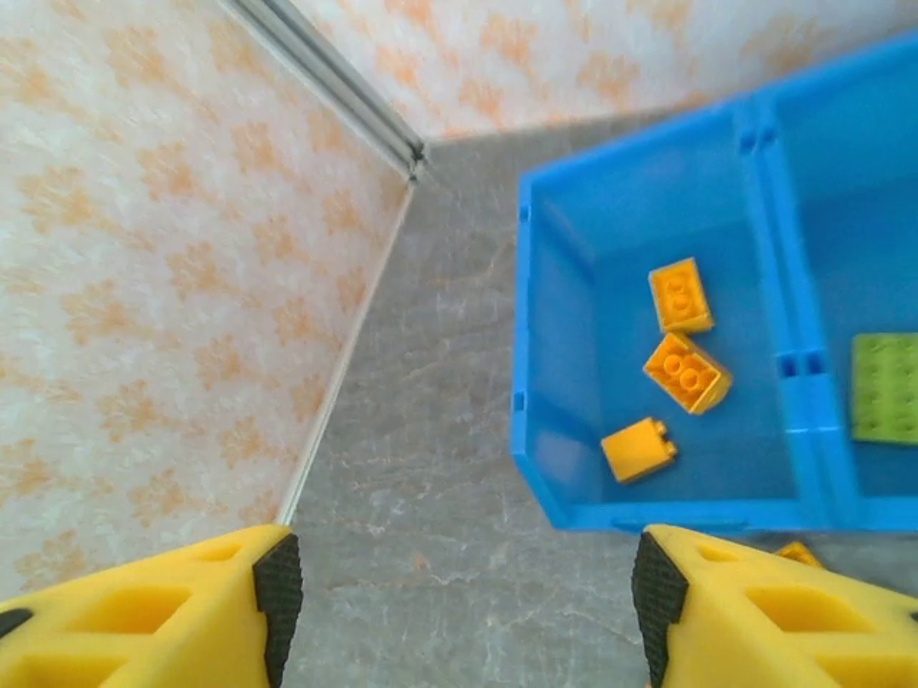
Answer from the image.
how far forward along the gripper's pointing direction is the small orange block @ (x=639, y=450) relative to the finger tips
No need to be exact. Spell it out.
twenty-four centimetres
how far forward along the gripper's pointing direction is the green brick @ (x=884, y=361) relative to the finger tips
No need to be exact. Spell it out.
twenty-two centimetres
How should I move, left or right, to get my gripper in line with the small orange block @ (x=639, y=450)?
right
